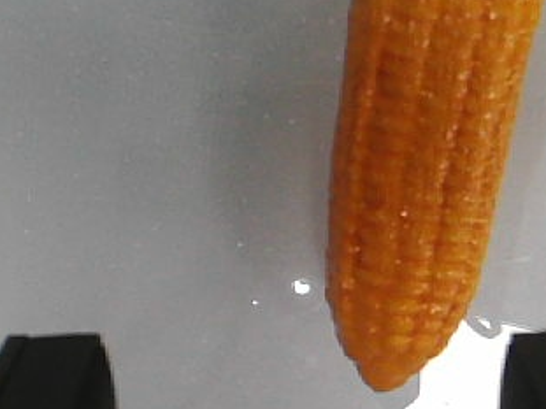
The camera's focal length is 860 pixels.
What's the z-distance of the spot at pixel (x=92, y=4) from the camera? Use cm. Leave out the unit.
Answer: 23.9
What's the camera-distance offset of the spot at pixel (x=134, y=14) beyond the spot at pixel (x=337, y=190)? Use cm. Leave out the unit.
Answer: 3.2
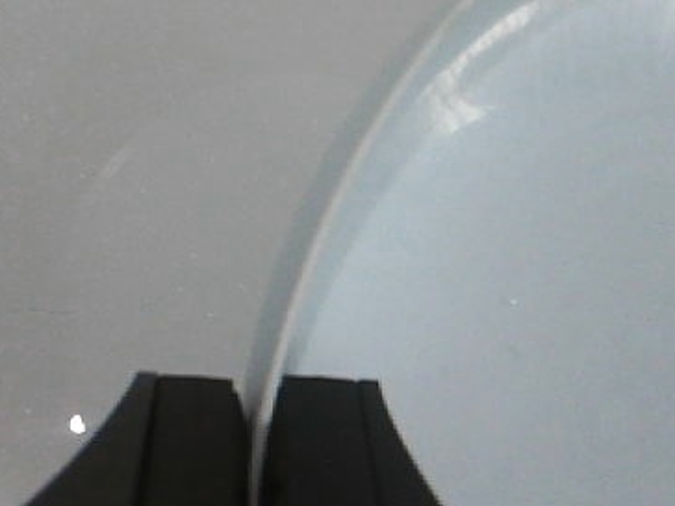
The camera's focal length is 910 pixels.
What's the z-distance of the spot at pixel (x=484, y=36) from the camera? Use cm. Leave out the unit.
Answer: 14.1
What's the camera-distance offset of the spot at pixel (x=195, y=0) beyond the spot at pixel (x=585, y=219)? Use cm. Leave out the unit.
Answer: 6.5
